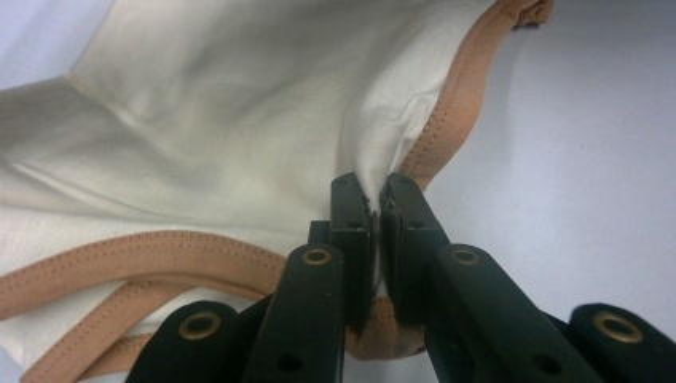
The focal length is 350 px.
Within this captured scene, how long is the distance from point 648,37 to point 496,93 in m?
0.063

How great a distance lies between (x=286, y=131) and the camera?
0.154 m

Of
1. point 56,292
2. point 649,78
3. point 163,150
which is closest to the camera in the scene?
point 56,292

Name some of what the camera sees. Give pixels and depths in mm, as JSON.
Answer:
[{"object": "cloth", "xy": [239, 104], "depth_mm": 166}]

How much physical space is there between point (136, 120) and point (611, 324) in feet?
0.640

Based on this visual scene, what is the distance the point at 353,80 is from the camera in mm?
156

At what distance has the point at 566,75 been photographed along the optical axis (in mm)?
136

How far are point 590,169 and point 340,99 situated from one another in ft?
0.328

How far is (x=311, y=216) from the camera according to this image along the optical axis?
12.8cm

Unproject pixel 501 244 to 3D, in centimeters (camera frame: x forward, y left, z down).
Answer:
(11.7, -5.6, 1.8)

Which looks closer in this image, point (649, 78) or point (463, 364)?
point (463, 364)

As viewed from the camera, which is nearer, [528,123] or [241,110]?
[528,123]

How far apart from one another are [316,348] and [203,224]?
94mm

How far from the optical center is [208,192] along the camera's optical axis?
146 millimetres

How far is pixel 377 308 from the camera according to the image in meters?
0.087

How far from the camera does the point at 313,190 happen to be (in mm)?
134

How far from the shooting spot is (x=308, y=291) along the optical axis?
62 millimetres

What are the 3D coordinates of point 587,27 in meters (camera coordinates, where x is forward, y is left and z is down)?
(0.143, -0.104, -0.068)
